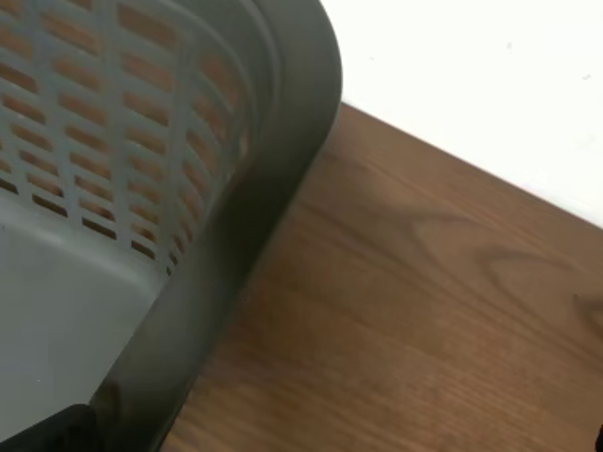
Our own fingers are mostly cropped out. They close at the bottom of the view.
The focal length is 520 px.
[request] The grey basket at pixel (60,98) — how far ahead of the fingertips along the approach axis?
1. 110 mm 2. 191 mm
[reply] 2. 191 mm
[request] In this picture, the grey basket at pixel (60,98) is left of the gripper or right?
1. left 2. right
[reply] 1. left
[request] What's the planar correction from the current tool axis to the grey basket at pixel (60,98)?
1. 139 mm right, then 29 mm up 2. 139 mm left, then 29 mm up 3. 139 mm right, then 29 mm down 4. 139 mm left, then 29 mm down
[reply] 2. 139 mm left, then 29 mm up
